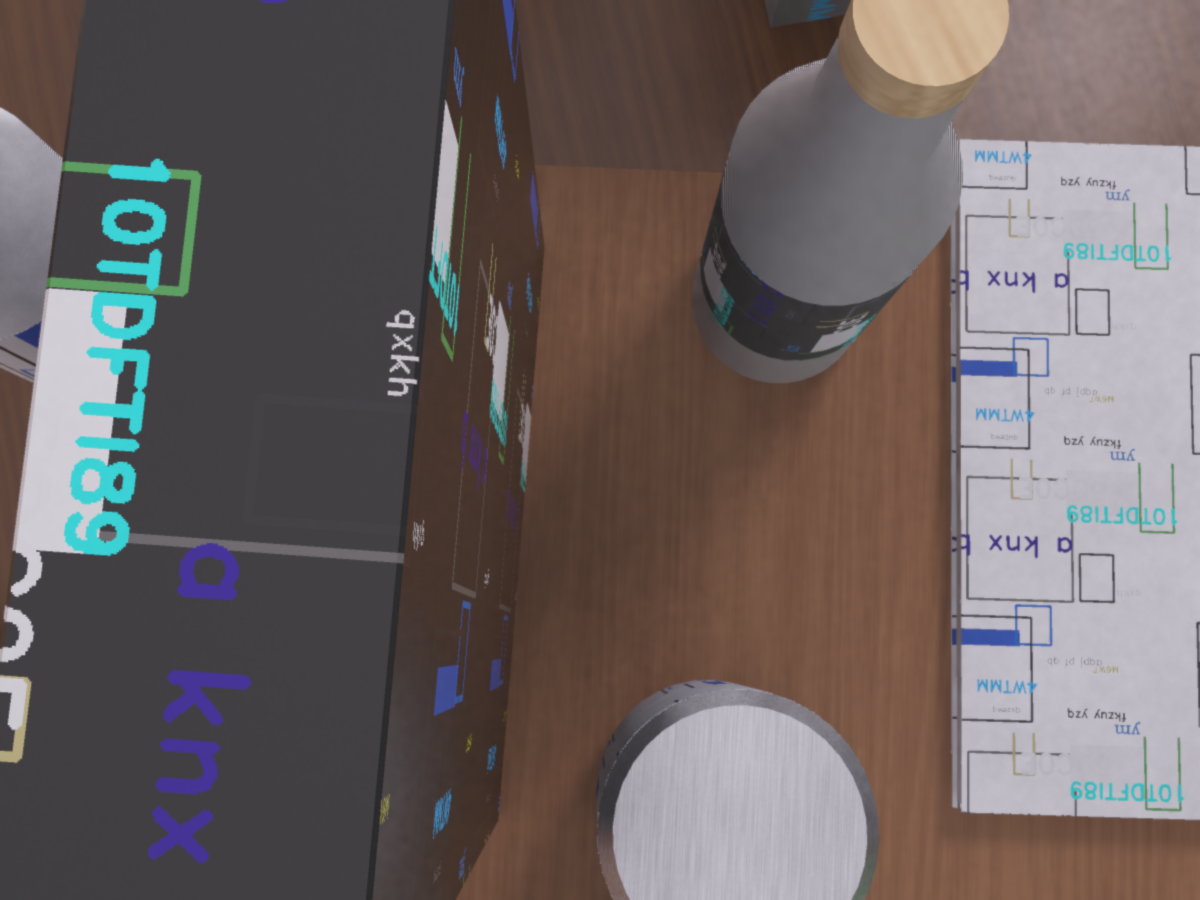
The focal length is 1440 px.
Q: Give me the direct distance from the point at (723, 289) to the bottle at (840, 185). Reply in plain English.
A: Roughly 0.100 meters in a straight line.
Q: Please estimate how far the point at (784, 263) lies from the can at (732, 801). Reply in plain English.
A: My estimate is 0.139 meters.
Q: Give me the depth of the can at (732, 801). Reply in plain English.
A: The can at (732, 801) sits about 0.373 meters away.
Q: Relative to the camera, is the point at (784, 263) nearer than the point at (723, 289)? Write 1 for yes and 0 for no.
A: 1
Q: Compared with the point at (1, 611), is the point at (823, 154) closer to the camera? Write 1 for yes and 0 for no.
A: 1
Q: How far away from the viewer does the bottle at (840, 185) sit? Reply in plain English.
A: About 0.331 meters from the camera.
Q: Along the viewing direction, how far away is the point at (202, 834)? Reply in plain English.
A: The depth is 0.194 meters.
